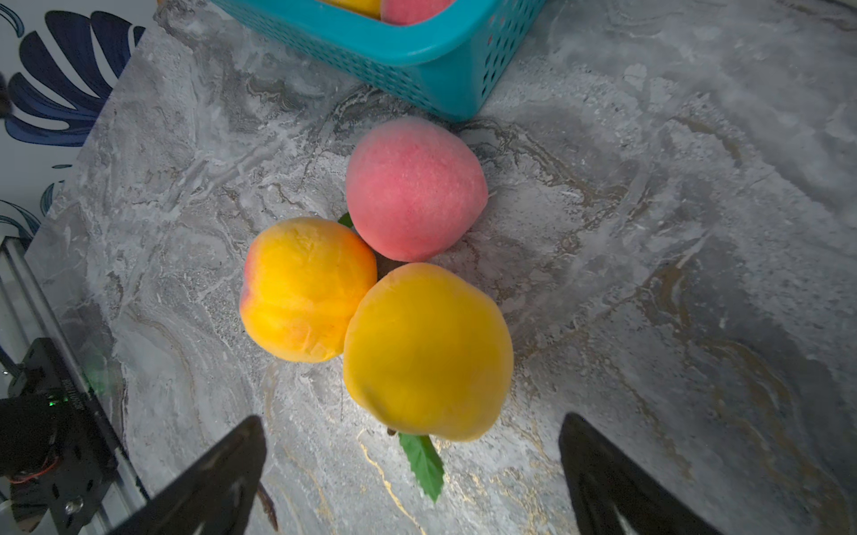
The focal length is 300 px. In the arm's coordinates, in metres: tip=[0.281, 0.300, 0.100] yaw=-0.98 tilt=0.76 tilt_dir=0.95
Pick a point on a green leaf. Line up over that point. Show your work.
Green leaf: pixel (426, 465)
Spot straight below the gripper: (437, 414)
Error right in the picture: about -0.010 m
Error up in the picture: about -0.024 m
Picture right, in the arm's axes = (cos(yaw), sin(yaw)) = (cos(-0.98), sin(-0.98)) = (0.557, -0.830)
Picture up, in the arm's axes = (-sin(yaw), cos(yaw)) = (0.830, 0.557)
Move = error right * picture right + error up * picture up = -0.010 * (0.557, -0.830) + (-0.024) * (0.830, 0.557) = (-0.025, -0.005) m
Goal = tip + move = (0.281, 0.300) + (-0.025, -0.005) = (0.256, 0.295) m
Length of the move = sqrt((-0.025)^2 + (-0.005)^2) = 0.025 m
Lined up before moving (within 0.02 m)? 0.025 >= 0.02, so no
